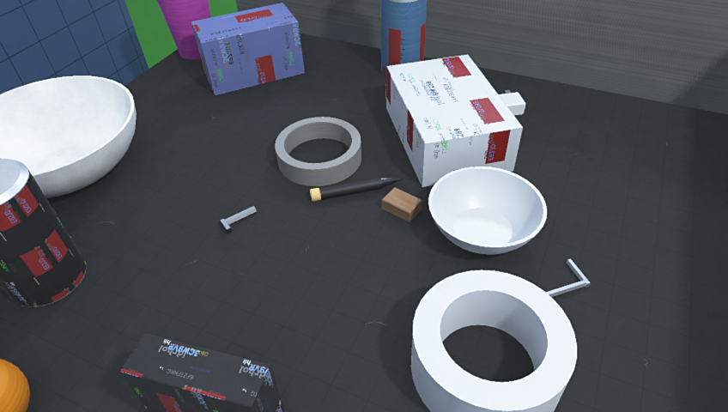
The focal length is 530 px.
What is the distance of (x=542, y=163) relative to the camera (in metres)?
0.586

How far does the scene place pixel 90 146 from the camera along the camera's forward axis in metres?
0.631

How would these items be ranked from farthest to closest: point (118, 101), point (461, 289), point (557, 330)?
point (118, 101) > point (461, 289) > point (557, 330)

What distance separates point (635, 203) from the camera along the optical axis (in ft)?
1.760

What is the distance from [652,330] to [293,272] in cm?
30.9

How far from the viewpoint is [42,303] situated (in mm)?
462

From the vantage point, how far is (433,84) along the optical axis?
1.968 ft

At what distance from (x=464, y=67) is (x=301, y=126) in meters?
0.205

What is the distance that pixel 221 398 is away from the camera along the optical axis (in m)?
0.321

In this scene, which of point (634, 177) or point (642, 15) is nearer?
point (634, 177)

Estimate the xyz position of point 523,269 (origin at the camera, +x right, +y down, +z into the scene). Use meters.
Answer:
(0.145, 0.058, 0.481)

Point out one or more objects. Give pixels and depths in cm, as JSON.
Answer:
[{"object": "bowl", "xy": [487, 209], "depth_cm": 53.2}, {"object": "block", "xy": [402, 204], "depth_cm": 52.6}, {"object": "hex key", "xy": [235, 219], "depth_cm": 53.3}]

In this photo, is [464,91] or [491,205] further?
[464,91]

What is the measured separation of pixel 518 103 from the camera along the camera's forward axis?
64.1cm

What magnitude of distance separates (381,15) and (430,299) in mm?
420

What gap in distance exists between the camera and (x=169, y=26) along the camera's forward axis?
75.1cm

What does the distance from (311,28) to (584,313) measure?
65.4 cm

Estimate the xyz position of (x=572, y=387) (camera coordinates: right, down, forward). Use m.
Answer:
(0.157, 0.137, 0.399)
